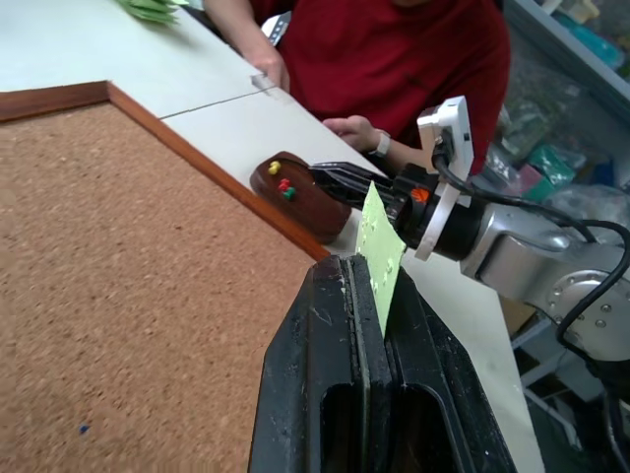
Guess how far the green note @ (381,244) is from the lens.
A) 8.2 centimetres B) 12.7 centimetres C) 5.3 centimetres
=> A
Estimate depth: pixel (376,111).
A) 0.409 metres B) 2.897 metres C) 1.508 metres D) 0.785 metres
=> D
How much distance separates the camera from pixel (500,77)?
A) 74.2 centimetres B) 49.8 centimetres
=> A
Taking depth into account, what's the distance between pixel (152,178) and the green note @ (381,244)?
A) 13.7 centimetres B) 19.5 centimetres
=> B
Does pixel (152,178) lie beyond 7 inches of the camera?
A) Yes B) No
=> A
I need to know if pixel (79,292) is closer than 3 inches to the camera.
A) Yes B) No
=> B
